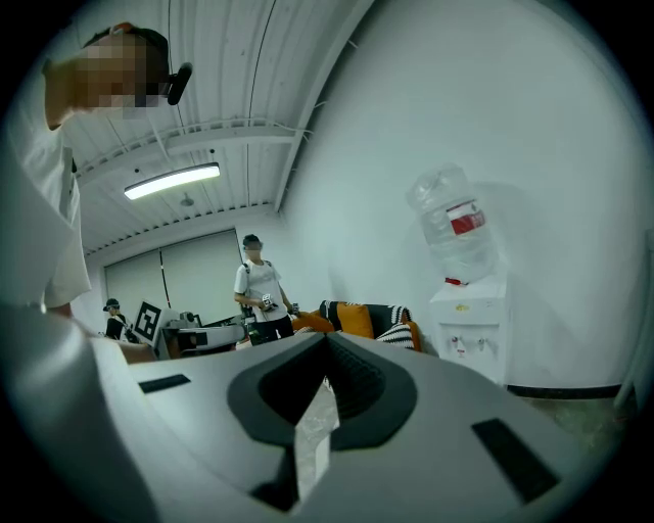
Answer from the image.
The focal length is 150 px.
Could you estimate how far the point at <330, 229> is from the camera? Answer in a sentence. Measured from the camera, the point at <330, 229> is 184.6 cm away.
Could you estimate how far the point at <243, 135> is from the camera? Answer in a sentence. Measured from the camera, the point at <243, 135> is 140.1 cm away.
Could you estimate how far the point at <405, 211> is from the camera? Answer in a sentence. Measured from the camera, the point at <405, 211> is 93.3 cm away.
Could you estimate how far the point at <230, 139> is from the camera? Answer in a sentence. Measured from the camera, the point at <230, 139> is 133.7 cm away.
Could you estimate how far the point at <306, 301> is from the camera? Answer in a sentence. Measured from the camera, the point at <306, 301> is 320.1 cm away.
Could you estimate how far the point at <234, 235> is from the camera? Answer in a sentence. Measured from the camera, the point at <234, 235> is 327.2 cm away.
